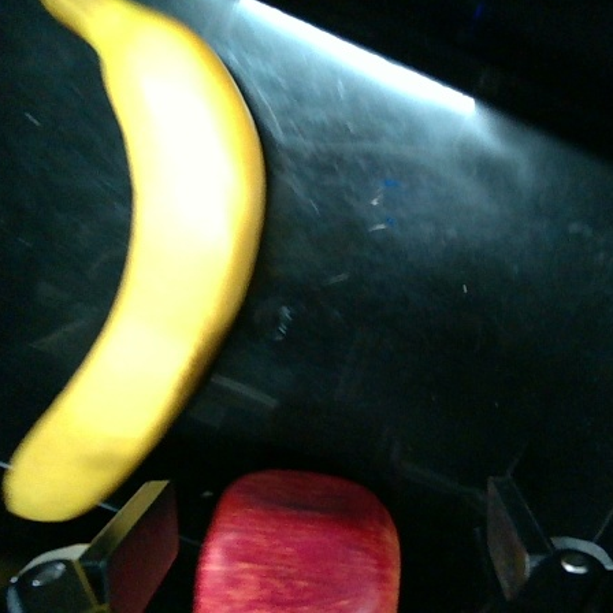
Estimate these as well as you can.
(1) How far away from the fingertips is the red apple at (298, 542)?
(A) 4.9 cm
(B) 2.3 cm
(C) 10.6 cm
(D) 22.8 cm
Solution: B
